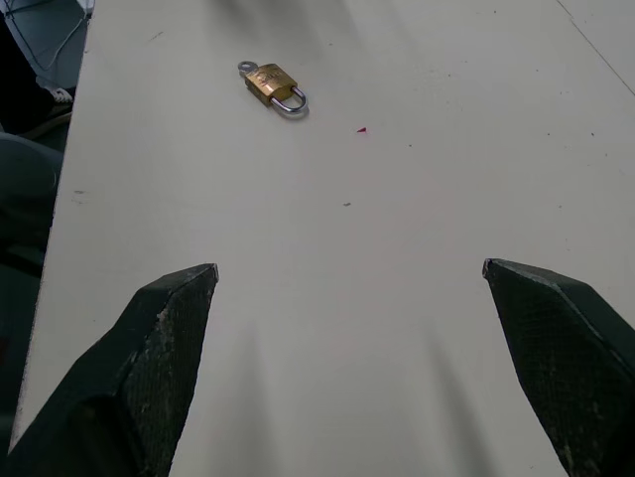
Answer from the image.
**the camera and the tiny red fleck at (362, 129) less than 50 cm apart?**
yes

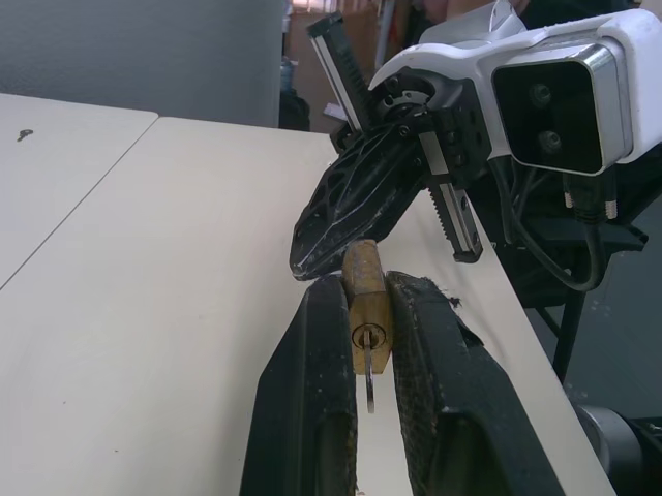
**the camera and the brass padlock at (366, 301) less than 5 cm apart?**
no

